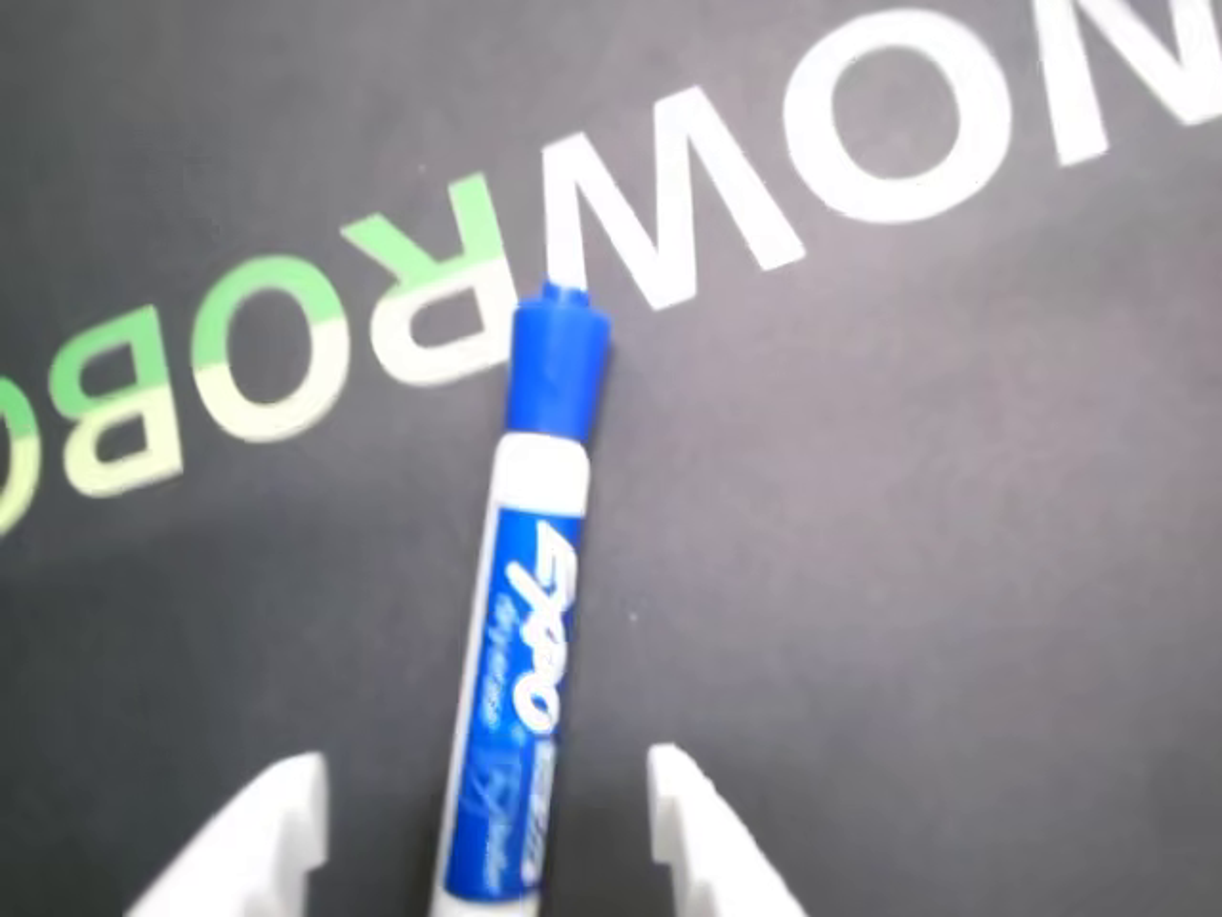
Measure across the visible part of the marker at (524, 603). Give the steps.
Physical span ≈ 1.7 cm
Opposite edges: (474, 597), (571, 610)
Span in pixels = √((571 - 474)² + (610 - 597)²) = 98 px
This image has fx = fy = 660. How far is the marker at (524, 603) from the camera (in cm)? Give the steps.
Distance = focal length · physical span / span in pixels = 660 · 1.7 / 98 = 11.4 cm
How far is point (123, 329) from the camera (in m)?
0.150
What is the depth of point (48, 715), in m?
0.146
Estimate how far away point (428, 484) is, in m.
0.133
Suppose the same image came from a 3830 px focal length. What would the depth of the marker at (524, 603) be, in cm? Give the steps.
Distance = focal length · physical span / span in pixels = 3830 · 1.7 / 98 = 66.4 cm
